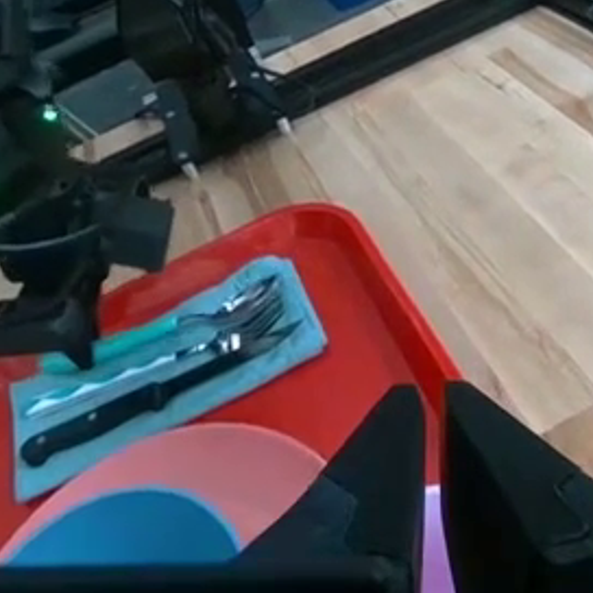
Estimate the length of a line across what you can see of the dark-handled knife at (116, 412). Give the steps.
Physical span ≈ 19.1 cm
Edge pixels: (25, 460), (270, 332)
Apparent span = √((270 - 25)² + (460 - 332)²) = 276 px
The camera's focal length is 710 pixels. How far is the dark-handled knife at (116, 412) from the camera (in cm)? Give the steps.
Distance from the camera = focal length · physical span / apparent span = 710 · 19.1 / 276 = 49.1 cm
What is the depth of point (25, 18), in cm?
40.5
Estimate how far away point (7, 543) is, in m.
0.43
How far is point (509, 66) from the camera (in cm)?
69.5
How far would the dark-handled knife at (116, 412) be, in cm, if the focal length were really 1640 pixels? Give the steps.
Distance from the camera = focal length · physical span / apparent span = 1640 · 19.1 / 276 = 113.5 cm
